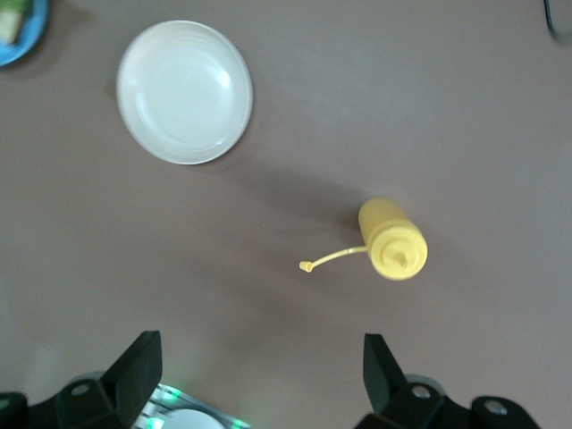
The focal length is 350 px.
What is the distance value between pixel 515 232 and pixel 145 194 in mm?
587

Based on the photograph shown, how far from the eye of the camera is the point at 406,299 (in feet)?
1.859

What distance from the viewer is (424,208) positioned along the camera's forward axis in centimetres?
52.6

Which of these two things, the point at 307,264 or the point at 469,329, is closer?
the point at 307,264

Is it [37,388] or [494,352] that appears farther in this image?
[37,388]

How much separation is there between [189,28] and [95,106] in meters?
0.200

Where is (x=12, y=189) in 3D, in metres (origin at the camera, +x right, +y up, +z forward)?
(-0.480, 0.045, 0.598)

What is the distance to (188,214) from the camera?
22.56 inches

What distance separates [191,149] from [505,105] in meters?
0.458

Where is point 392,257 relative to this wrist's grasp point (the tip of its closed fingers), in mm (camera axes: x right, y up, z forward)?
(123, 15, 208)

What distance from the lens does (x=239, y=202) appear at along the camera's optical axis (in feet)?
1.828

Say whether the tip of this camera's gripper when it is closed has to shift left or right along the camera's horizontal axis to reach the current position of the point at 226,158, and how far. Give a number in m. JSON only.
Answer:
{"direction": "left", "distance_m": 0.086}

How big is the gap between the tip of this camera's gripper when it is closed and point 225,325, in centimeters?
48.5

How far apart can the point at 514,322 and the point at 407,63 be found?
1.442 ft

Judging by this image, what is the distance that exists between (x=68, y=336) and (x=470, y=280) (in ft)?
2.417

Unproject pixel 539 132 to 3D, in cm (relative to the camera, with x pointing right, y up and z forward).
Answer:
(35.3, 11.7, 48.2)

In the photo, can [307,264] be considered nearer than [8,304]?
Yes

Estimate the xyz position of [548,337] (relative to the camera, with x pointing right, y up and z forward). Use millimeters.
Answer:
(421, -197, 555)

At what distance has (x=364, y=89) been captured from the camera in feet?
1.623

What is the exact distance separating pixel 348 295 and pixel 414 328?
125 mm

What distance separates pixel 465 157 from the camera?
0.501 meters

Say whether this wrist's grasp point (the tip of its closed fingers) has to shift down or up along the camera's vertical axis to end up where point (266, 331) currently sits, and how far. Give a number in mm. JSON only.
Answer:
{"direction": "down", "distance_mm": 144}

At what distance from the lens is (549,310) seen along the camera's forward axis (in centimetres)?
54.4

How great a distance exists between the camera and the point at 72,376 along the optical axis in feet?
2.253

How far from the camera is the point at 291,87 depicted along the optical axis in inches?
19.87

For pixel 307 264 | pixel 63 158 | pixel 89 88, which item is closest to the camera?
pixel 307 264

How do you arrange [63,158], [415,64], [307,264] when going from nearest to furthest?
[307,264] < [415,64] < [63,158]
